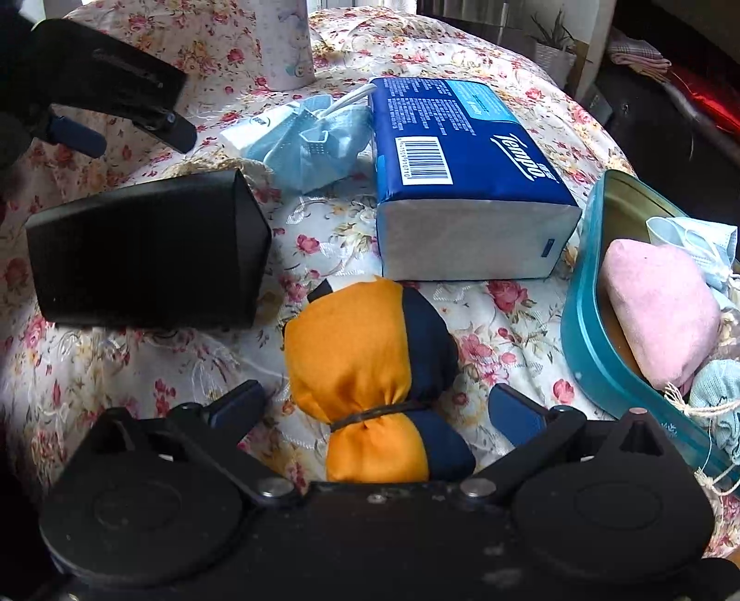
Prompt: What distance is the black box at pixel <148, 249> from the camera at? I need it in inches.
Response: 5.4 in

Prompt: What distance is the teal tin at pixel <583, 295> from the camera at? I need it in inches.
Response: 5.6 in

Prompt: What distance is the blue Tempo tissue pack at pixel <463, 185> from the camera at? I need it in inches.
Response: 5.3 in

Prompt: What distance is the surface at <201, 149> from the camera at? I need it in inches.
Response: 10.6 in

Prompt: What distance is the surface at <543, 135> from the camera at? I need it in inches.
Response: 11.6 in

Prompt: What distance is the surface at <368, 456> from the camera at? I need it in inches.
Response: 3.4 in

